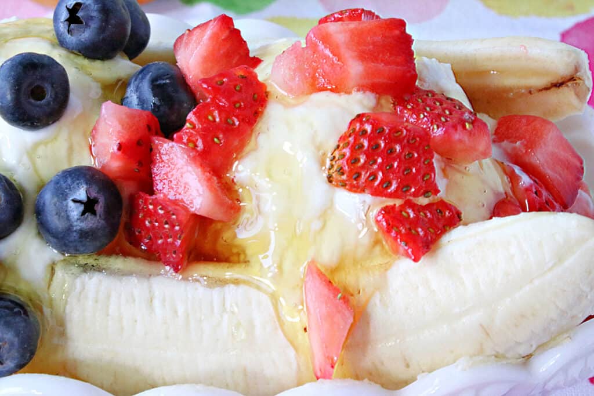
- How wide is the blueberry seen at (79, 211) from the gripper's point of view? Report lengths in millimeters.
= 16
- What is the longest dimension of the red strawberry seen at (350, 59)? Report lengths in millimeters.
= 26
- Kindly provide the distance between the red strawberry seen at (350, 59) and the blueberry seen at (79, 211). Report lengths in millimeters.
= 56
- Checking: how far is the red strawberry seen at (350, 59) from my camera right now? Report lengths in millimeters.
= 182
